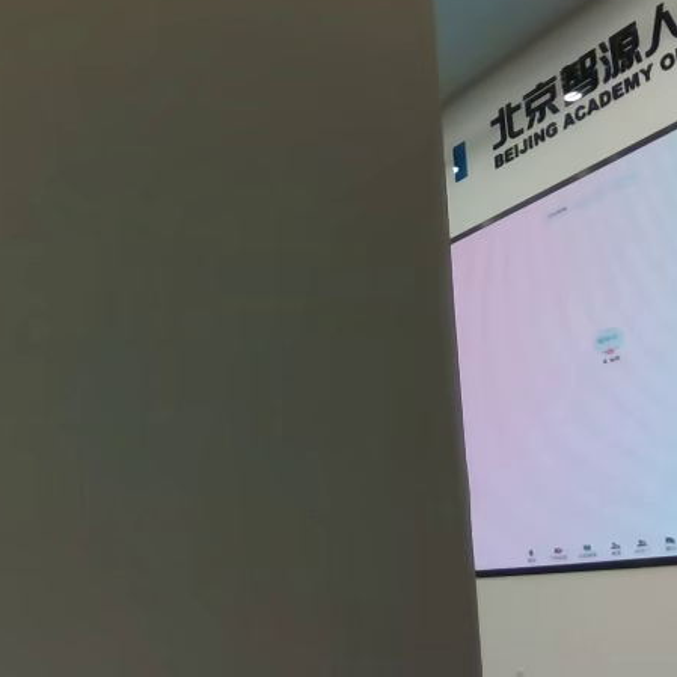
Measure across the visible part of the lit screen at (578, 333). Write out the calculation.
Actual size ≈ 236.0 cm
Opposite edges: (578, 181), (578, 567)
Size in pixels = 567 - 181 = 386 px
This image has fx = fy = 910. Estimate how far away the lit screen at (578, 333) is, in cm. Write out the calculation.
Distance = focal length · actual size / size in pixels = 910 · 236.0 / 386 = 556.4 cm
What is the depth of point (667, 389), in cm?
504.3
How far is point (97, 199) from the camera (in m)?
0.494
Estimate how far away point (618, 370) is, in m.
5.335
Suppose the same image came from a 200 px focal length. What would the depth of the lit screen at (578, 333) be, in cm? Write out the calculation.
Distance = focal length · actual size / size in pixels = 200 · 236.0 / 386 = 122.3 cm
